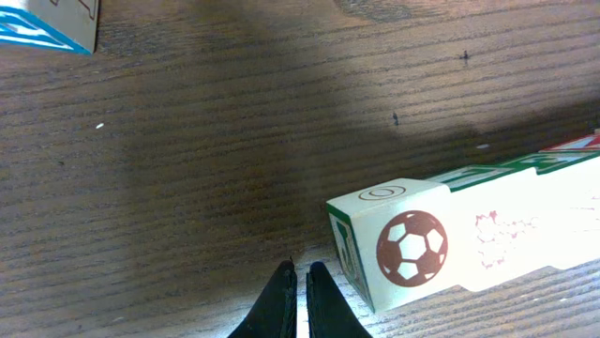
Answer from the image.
Q1. Depth-wise, which is further back, the spot at pixel (115, 38) or the spot at pixel (546, 39)? Tell me briefly.
A1. The spot at pixel (546, 39) is farther.

Q2. Depth-wise, which is further back, the football block at (403, 246) or the spot at pixel (375, 85)? Tell me briefly.
A2. The spot at pixel (375, 85) is farther.

Q3. Depth-wise, which is further back, the spot at pixel (237, 160) or the spot at pixel (399, 243)? Tell me briefly.
A3. The spot at pixel (237, 160) is farther.

Q4. Report the depth value at the spot at pixel (99, 235). Tell me briefly.
A4. It's roughly 3.8 in from the lens.

